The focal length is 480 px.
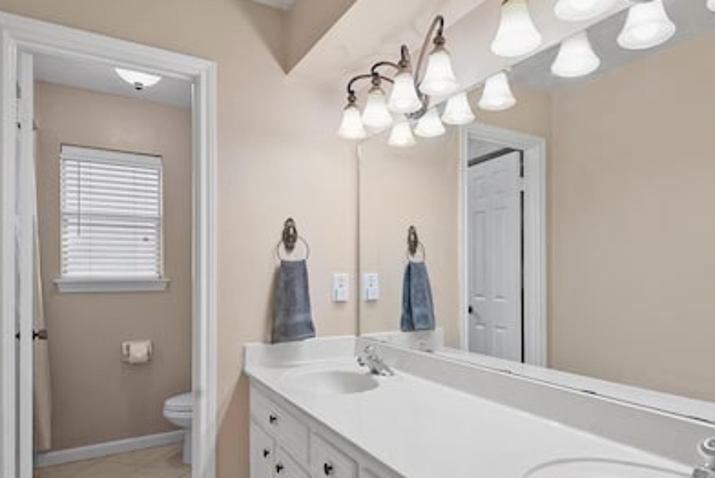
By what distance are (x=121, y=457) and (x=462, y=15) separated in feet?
10.8

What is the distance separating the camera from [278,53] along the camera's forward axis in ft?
7.47

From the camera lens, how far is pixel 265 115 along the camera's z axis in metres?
2.21

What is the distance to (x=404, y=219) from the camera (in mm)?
2077

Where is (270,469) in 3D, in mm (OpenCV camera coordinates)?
(-314, 867, 1769)

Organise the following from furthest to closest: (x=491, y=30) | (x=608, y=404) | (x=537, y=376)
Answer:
1. (x=491, y=30)
2. (x=537, y=376)
3. (x=608, y=404)

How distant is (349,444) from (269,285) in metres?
1.11

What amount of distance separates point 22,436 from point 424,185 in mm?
1786

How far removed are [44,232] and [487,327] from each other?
2944 millimetres

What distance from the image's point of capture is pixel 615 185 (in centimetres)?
110

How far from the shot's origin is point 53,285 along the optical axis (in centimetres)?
319

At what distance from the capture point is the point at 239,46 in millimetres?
2205

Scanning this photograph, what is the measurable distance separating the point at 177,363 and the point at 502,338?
273cm

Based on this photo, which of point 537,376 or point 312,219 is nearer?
point 537,376

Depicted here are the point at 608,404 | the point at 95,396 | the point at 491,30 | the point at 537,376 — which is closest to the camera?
the point at 608,404

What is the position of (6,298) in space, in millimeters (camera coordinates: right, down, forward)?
(-1212, 216, 1776)

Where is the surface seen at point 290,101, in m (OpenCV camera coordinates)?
(-0.29, -0.62, 2.27)

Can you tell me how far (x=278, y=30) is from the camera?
228cm

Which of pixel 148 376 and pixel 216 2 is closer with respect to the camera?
pixel 216 2

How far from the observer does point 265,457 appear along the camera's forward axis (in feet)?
6.03

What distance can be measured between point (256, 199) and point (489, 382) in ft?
4.14

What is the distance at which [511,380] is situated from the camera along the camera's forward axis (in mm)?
1381

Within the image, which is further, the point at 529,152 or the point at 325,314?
the point at 325,314
